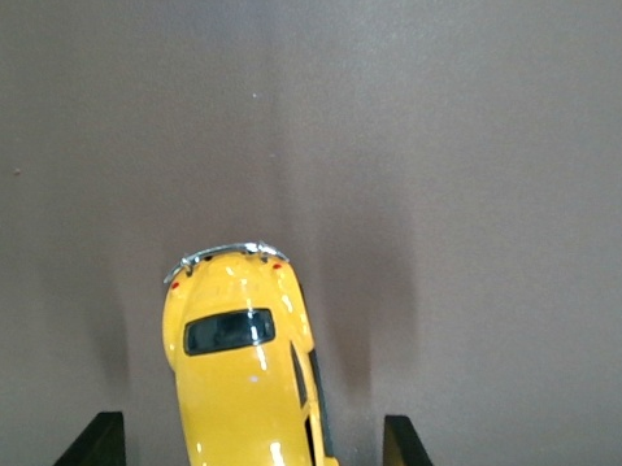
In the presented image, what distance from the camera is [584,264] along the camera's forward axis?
173 millimetres

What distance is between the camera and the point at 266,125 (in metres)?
0.167

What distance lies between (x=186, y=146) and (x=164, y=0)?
0.048m

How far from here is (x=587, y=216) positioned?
0.172 metres

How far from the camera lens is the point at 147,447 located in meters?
0.171

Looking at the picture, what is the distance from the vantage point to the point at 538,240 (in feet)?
0.563

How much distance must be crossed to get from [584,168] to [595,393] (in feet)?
0.255

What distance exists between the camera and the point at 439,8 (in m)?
0.168

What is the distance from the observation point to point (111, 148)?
166 mm

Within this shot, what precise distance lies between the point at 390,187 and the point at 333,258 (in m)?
0.031

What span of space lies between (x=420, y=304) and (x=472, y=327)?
0.020m

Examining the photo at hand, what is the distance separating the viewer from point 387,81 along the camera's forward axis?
16.8 centimetres

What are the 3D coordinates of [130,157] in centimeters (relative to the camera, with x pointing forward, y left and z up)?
(16.6, 6.0, 2.5)

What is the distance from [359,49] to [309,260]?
7.1 cm

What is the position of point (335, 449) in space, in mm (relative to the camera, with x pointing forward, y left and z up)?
(174, -9, -76)

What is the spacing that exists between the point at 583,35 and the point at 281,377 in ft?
0.483

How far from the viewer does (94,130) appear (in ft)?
0.543

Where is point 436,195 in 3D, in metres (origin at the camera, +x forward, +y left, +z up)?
(0.170, -0.042, 0.012)
